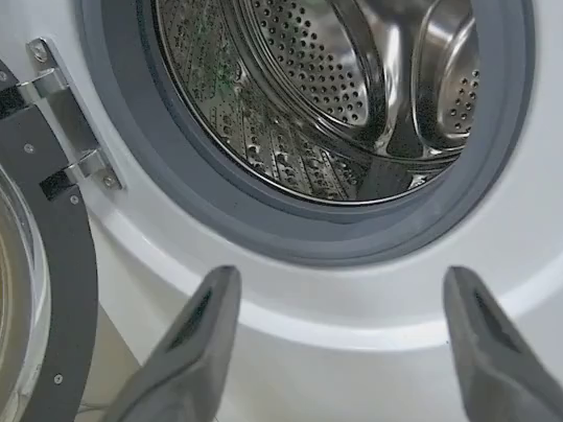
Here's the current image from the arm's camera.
The estimated distance from pixel x=295, y=116 to the drum located at x=312, y=38 is 109 millimeters.
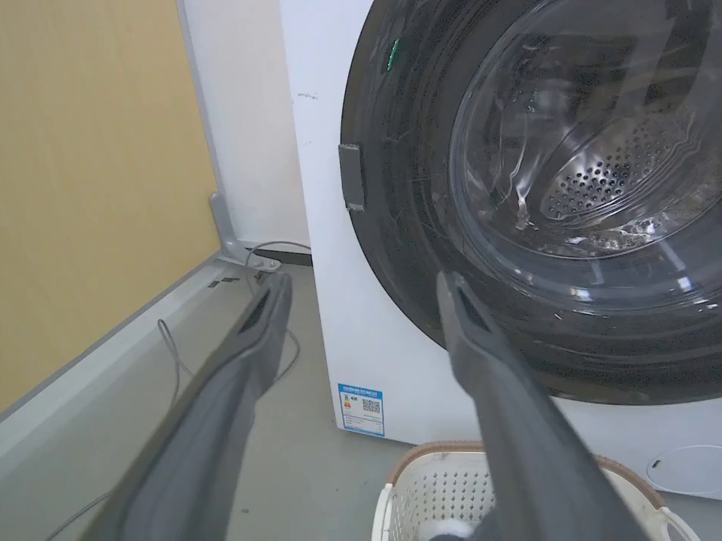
The estimated distance from pixel x=126, y=303 to the perforated steel drum located at x=601, y=181 is 942 millimeters.
